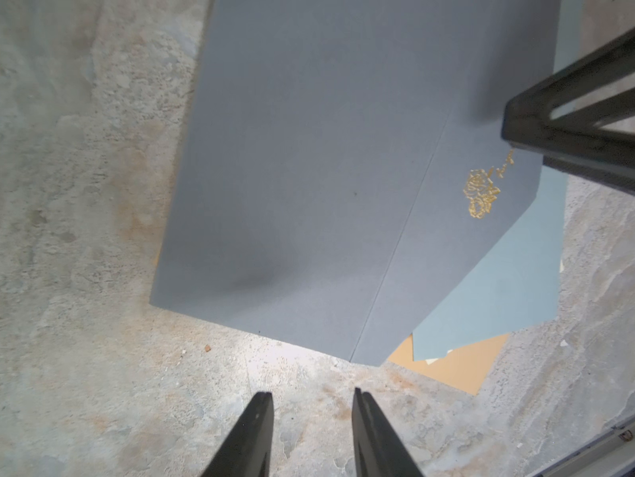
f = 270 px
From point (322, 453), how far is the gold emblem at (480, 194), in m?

0.172 metres.

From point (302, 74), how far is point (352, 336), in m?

0.126 metres.

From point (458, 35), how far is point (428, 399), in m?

0.194 metres.

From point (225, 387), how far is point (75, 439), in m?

0.077 metres.

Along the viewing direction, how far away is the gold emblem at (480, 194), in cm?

14.4 centimetres.

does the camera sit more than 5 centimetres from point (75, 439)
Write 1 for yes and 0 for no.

1

